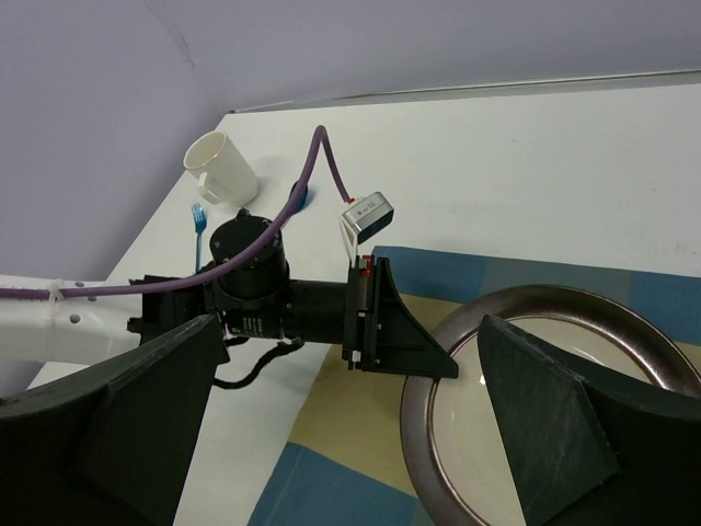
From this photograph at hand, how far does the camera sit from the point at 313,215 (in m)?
0.655

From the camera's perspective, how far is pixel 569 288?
37.4cm

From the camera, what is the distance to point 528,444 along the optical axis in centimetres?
10.5

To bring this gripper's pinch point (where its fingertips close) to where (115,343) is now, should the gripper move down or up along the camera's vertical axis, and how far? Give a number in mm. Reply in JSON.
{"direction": "down", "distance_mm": 43}

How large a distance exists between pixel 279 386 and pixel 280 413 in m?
0.034

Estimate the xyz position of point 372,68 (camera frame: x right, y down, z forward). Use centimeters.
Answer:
(4.5, -33.2, 74.0)

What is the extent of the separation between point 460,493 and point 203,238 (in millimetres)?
570

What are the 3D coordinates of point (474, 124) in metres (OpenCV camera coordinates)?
(0.184, -0.197, 0.618)

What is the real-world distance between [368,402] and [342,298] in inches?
5.48

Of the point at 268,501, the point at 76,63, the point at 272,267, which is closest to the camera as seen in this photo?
the point at 272,267

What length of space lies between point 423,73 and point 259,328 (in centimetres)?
53.4

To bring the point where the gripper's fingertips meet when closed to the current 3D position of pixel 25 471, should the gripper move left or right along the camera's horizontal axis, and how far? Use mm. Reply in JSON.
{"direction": "left", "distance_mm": 47}

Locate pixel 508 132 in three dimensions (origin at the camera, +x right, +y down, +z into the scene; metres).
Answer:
(0.219, -0.175, 0.581)

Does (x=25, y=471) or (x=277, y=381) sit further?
(x=277, y=381)

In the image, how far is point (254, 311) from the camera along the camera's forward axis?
1.191ft

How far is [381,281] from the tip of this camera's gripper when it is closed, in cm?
23.1

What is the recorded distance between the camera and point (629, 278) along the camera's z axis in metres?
0.405

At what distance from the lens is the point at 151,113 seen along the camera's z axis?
2.861 feet

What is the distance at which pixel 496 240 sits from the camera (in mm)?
494

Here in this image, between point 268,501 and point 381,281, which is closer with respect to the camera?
point 381,281

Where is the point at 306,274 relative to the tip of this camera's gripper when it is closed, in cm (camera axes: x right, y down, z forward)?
(-5.6, -0.3, 44.4)

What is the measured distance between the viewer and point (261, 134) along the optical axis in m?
0.860

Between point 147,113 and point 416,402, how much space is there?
78.7 cm

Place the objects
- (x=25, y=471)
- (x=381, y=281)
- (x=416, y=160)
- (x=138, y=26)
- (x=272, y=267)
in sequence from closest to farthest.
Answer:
1. (x=25, y=471)
2. (x=272, y=267)
3. (x=381, y=281)
4. (x=416, y=160)
5. (x=138, y=26)

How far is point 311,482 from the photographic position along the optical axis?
42.8 cm

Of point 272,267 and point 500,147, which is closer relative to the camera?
point 272,267

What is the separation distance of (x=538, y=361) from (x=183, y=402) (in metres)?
0.092
